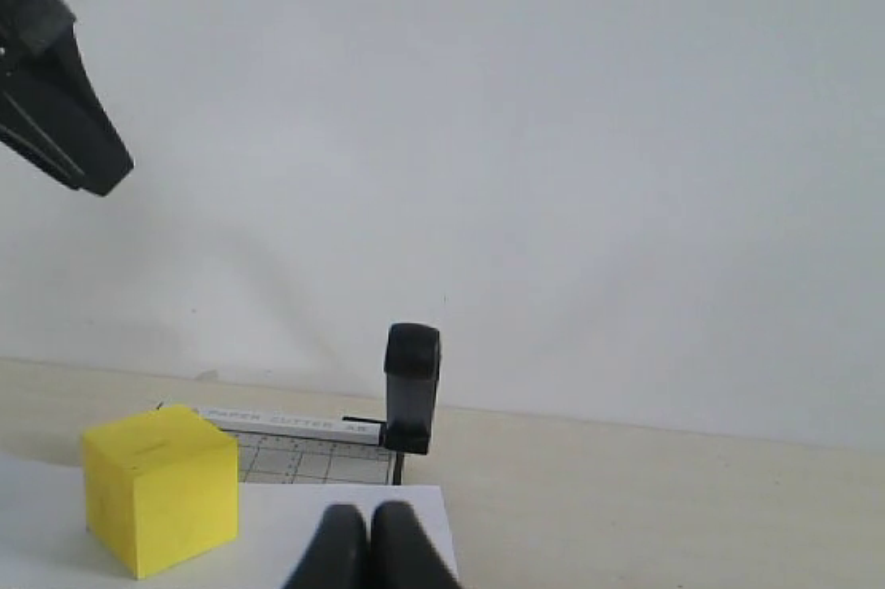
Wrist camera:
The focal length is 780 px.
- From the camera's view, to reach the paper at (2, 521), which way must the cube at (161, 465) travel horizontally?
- Left.
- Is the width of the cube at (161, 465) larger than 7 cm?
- Yep.
